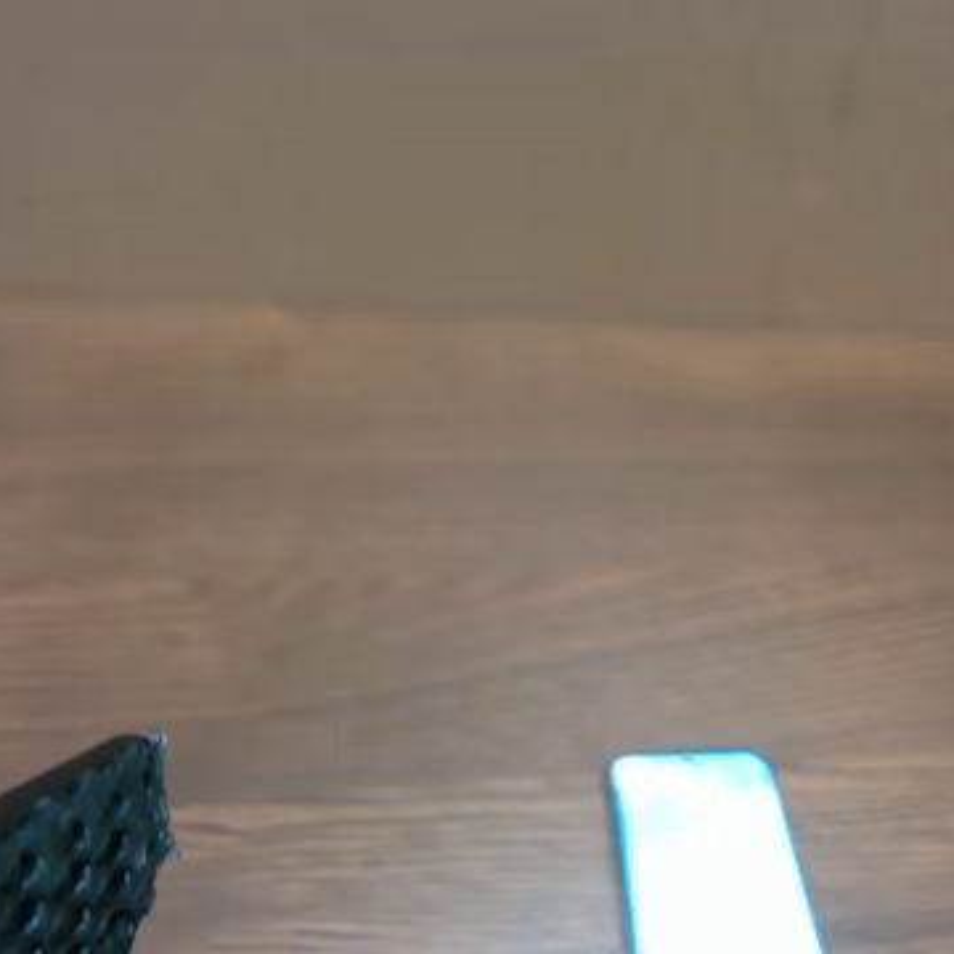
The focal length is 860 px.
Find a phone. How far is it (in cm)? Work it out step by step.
Position in the image: (719, 902)
Edge pixels: (623, 867), (791, 844)
Span in the image = √((791 - 623)² + (867 - 844)²) = 170 px
Actual span ≈ 7.6 cm
Depth = focal length × actual span / span in the image = 860 × 7.6 / 170 = 38.4 cm
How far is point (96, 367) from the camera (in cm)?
54.3
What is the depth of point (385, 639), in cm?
42.8
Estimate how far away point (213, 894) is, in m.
0.33
